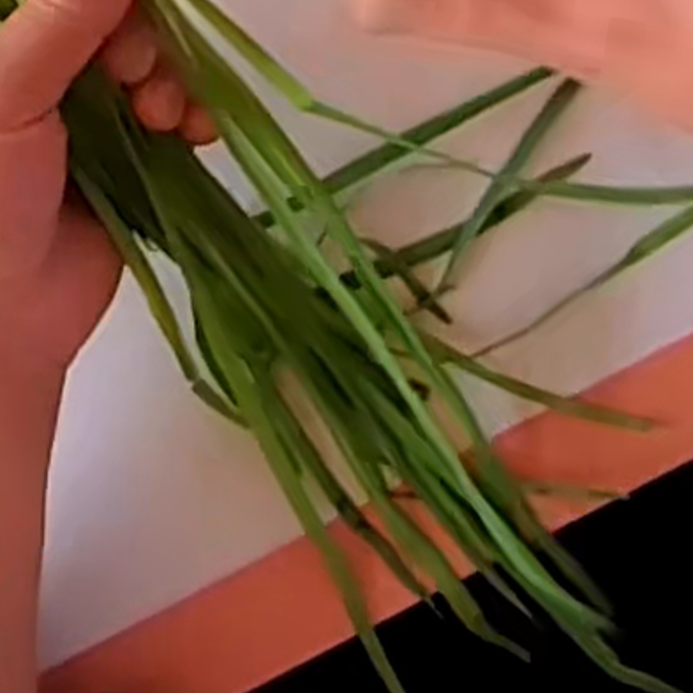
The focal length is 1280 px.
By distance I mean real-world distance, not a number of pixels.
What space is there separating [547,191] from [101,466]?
0.516 ft

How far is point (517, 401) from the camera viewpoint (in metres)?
0.385

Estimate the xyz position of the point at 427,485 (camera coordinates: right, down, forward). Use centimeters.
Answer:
(2.4, 4.2, 38.3)

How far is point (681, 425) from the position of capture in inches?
15.20

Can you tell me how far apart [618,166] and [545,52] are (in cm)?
13.9

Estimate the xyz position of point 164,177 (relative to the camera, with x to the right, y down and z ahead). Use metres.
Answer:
(-0.049, -0.046, 0.343)

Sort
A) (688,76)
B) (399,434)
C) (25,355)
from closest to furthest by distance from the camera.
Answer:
(688,76)
(25,355)
(399,434)

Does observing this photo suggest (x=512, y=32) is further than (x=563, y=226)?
No

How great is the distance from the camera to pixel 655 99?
258mm

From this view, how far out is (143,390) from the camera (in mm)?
378

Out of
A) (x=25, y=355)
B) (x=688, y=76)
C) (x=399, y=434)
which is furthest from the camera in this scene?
(x=399, y=434)

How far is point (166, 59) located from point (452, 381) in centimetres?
12.4

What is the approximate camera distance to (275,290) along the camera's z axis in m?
0.359

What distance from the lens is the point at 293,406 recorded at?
14.94 inches

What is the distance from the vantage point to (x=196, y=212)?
1.142 feet

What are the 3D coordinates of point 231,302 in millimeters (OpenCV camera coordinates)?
(-32, -12, 358)

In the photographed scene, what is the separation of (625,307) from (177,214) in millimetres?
140

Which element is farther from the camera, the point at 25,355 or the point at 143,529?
the point at 143,529

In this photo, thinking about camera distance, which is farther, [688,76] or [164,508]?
[164,508]

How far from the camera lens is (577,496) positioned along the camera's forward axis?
1.270ft

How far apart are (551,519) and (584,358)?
0.049 m

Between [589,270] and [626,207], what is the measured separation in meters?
0.022

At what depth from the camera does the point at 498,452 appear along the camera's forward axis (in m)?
0.383
